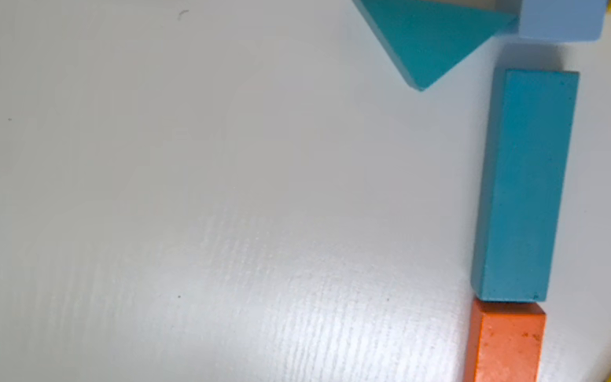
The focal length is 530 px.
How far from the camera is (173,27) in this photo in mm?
212

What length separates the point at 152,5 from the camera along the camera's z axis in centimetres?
21.0

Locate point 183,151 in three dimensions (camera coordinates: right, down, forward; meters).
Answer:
(-0.050, -0.015, 0.223)

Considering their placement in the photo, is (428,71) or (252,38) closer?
(428,71)

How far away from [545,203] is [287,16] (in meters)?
0.125

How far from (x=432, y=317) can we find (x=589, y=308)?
0.238 feet

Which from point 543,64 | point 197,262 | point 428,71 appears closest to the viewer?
point 428,71

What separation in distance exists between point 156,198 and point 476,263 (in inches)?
5.50

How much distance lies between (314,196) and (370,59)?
58 millimetres

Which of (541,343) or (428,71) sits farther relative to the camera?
(541,343)

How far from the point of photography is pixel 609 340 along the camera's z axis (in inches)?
9.34

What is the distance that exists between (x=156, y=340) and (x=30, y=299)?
0.186 ft

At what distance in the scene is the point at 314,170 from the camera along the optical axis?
22.3 centimetres

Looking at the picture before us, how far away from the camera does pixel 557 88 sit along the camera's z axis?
19.8 centimetres

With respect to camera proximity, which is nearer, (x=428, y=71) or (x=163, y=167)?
(x=428, y=71)

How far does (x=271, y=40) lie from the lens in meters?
0.212

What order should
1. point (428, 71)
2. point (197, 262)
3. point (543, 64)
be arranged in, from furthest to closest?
point (197, 262), point (543, 64), point (428, 71)

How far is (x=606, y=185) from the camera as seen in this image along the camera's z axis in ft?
0.723

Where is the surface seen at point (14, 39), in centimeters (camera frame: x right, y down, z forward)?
(-11.2, -5.5, 21.5)

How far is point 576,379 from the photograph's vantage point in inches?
9.54

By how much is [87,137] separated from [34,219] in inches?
1.65

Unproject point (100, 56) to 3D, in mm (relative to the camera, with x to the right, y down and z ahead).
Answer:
(-80, -49, 215)

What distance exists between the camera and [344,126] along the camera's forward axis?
218mm
